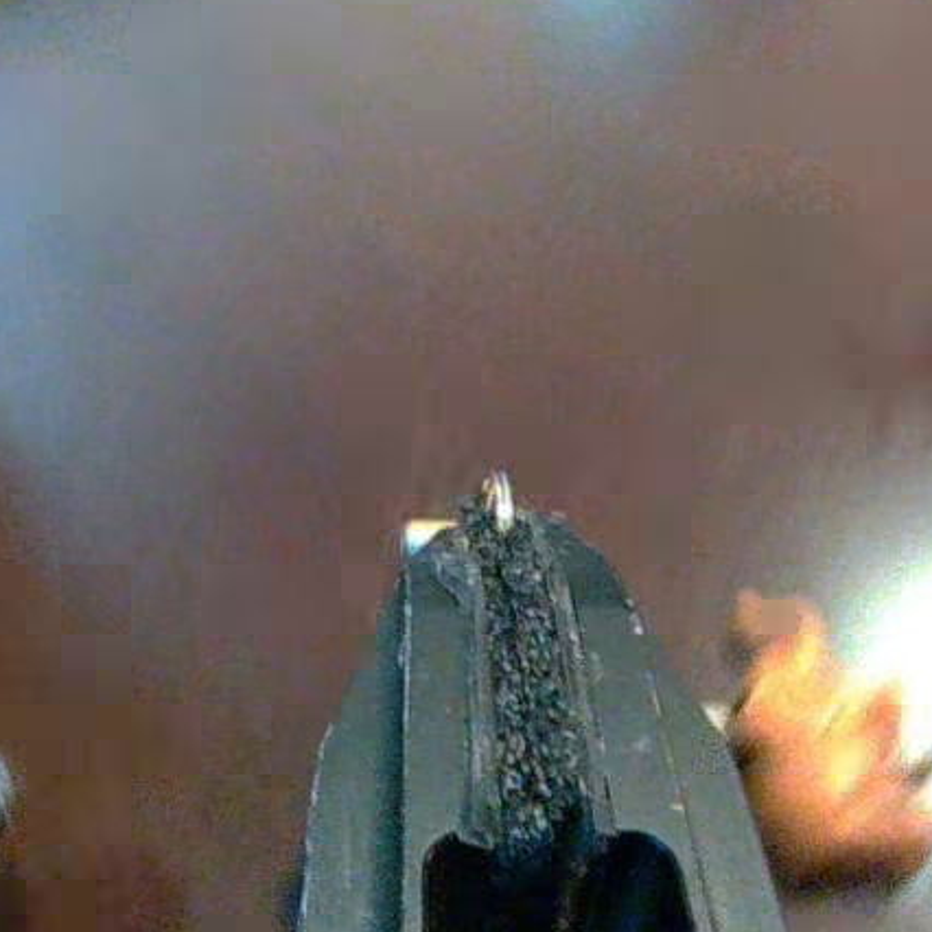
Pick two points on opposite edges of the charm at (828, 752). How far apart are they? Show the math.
True size ~ 4.1 cm
Edge pixels: (780, 600), (872, 887)
Apparent size = sqrt((872 - 780)**2 + (887 - 600)**2) = 301 px
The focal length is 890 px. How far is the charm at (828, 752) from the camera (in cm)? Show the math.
Depth = focal length * true size / apparent size = 890 * 4.1 / 301 = 12.1 cm
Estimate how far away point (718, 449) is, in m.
0.161
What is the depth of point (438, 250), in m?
0.230
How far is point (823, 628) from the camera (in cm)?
13.3
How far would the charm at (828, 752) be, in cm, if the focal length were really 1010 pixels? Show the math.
Depth = focal length * true size / apparent size = 1010 * 4.1 / 301 = 13.8 cm
